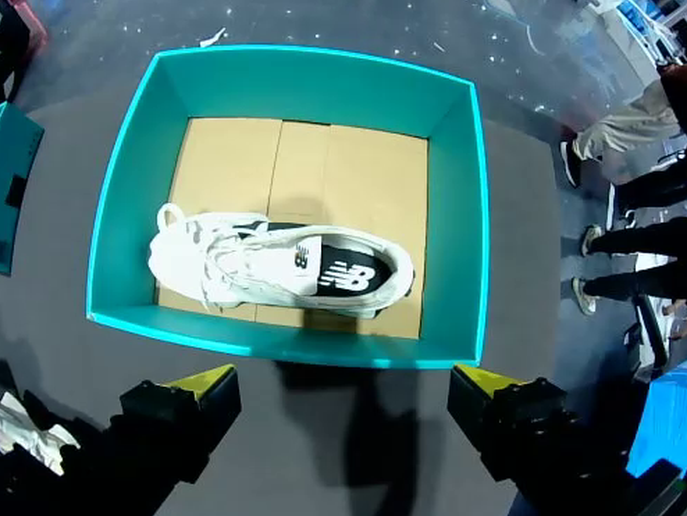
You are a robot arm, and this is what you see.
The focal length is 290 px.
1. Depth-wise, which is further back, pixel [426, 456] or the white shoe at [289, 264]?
Pixel [426, 456], by depth.
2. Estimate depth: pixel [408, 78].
About 0.282 meters.
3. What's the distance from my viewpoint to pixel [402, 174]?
That's 0.392 meters.
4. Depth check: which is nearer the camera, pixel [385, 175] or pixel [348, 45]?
It looks like pixel [385, 175] is nearer.
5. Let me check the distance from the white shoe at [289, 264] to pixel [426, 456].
Roughly 0.346 meters in a straight line.
